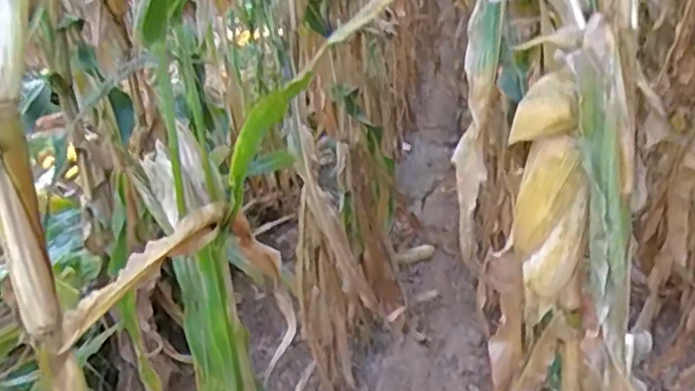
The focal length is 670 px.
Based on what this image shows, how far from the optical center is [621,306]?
76.1cm

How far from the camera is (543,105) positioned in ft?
2.63

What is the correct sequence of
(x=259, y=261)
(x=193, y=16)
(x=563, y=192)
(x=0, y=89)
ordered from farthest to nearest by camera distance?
(x=193, y=16), (x=259, y=261), (x=563, y=192), (x=0, y=89)

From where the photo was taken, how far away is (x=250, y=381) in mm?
1244

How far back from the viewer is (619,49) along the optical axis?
775 mm

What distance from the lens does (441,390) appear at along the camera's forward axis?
8.340ft

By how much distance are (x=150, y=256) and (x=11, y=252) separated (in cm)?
21.5

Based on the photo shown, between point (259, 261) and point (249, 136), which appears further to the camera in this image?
point (259, 261)

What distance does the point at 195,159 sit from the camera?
117.8 centimetres

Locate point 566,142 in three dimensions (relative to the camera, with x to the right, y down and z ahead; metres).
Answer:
(0.264, -0.064, 0.808)

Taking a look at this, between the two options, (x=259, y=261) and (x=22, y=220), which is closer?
(x=22, y=220)

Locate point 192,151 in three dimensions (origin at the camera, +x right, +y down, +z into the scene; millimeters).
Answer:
(-274, -78, 1187)

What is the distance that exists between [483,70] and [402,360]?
1990mm

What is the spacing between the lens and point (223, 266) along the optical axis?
1212 millimetres

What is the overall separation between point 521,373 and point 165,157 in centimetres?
74.2

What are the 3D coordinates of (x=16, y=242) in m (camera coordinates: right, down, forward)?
(-0.270, 0.038, 0.547)

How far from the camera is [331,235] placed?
2.04 metres

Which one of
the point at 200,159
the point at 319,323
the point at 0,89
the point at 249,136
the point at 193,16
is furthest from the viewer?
the point at 319,323

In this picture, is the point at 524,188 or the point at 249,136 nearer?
the point at 524,188

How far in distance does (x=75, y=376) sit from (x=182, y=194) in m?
0.55

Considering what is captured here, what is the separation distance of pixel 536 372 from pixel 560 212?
469 millimetres

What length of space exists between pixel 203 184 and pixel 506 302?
569 mm

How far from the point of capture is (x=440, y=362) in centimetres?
285.5
